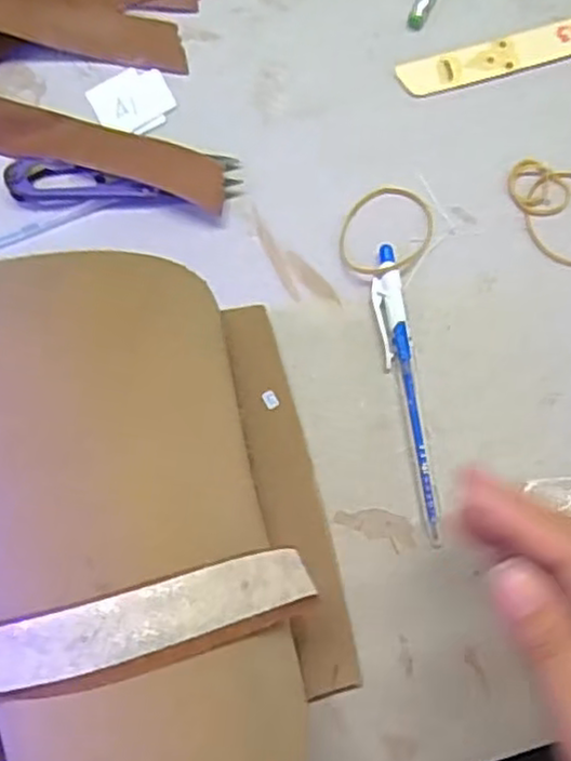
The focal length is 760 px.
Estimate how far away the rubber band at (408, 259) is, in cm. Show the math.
Edges: (339, 232), (434, 232)
Physical span across the line of sight ≈ 4.5 cm
Span in the image = 434 − 339 = 95 px
Depth = focal length × physical span / span in the image = 760 × 4.5 / 95 = 36.0 cm
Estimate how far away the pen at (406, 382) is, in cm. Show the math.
Edges: (383, 242), (433, 541)
Physical span across the line of sight ≈ 14.0 cm
Span in the image = √((433 − 383)² + (541 − 242)²) = 303 px
Depth = focal length × physical span / span in the image = 760 × 14.0 / 303 = 35.1 cm
